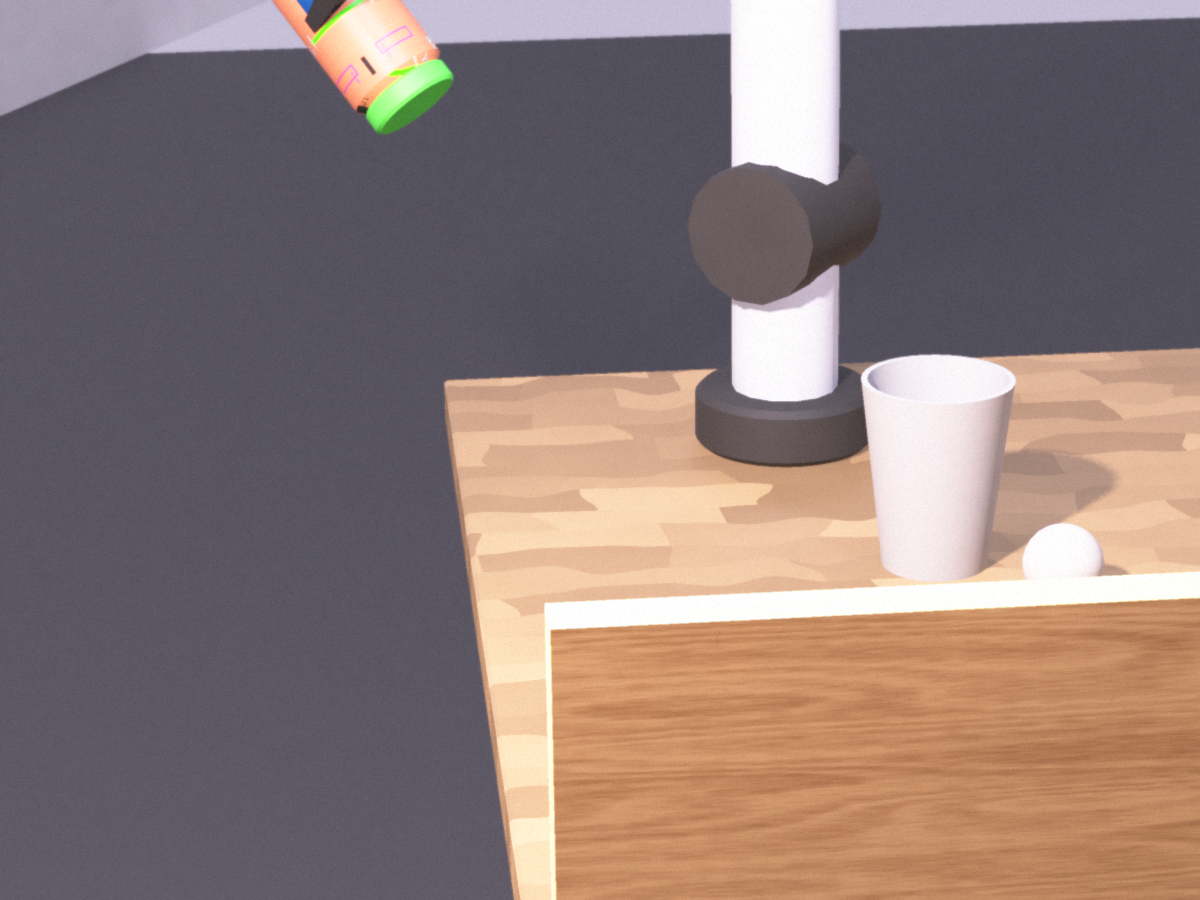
The depth of the ball near (1063,554) is 5.5 feet.
The cup near (936,461) appears at a camera distance of 5.6 feet.
Between the surface at (356,128) and the jar near (375,58), the one more in the foreground is the jar near (375,58).
The camera is separated from the surface at (972,441) by 5.6 feet.
The surface at (1023,420) sits 6.5 feet from the camera.
The surface at (759,455) appears at a camera distance of 6.3 feet.
Measured from the camera, the surface at (913,484) is 5.7 feet away.
